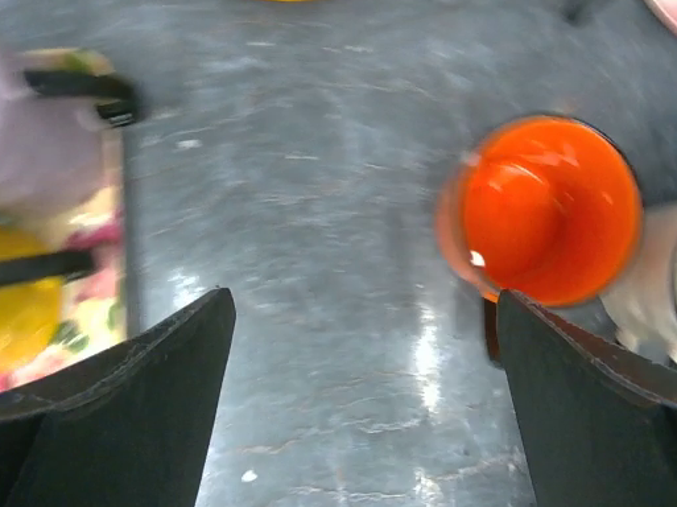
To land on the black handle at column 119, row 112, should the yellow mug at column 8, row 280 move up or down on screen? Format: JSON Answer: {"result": "up"}
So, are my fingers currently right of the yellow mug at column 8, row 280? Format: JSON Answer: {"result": true}
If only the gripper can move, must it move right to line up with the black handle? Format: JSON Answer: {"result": false}
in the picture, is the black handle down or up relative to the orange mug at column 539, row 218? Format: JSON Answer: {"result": "up"}
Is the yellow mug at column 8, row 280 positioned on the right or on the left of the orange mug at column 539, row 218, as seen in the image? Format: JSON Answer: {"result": "left"}
